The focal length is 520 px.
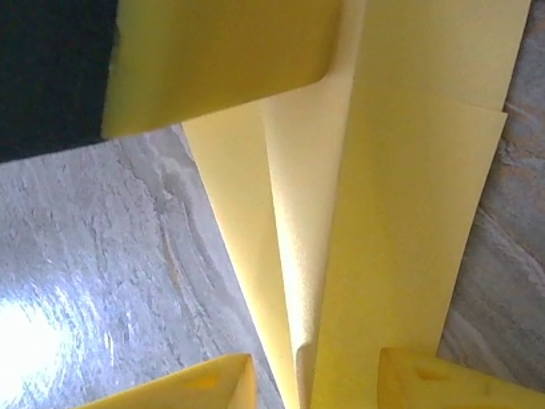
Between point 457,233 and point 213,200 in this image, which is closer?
point 457,233

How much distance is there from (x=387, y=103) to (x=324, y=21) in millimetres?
20

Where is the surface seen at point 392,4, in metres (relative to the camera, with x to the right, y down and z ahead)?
(0.022, -0.037, 0.092)

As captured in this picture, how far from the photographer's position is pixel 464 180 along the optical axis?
0.088 meters

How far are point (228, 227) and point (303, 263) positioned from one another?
0.089 ft

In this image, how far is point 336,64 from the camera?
0.099 metres

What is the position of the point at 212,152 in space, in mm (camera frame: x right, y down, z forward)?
(-15, -13, 130)

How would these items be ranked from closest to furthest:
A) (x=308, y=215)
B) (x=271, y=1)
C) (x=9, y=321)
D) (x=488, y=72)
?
(x=271, y=1) → (x=488, y=72) → (x=308, y=215) → (x=9, y=321)

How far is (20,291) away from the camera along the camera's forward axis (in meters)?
0.201

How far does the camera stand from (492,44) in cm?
8.4

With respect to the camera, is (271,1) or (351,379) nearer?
(271,1)

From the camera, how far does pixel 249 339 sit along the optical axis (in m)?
0.124

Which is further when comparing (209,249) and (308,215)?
(209,249)

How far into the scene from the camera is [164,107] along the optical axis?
0.053 meters

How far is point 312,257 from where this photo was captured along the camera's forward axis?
0.345 ft

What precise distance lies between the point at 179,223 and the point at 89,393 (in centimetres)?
7.0

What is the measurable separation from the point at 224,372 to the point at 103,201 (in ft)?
0.315

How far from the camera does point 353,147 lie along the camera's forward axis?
0.322ft

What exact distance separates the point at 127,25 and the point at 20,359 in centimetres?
18.8

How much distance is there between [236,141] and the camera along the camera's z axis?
12.4 centimetres

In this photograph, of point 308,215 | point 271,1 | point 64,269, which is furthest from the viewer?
point 64,269

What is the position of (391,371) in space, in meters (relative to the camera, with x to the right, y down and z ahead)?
(0.019, 0.026, 0.081)

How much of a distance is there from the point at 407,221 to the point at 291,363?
42 millimetres
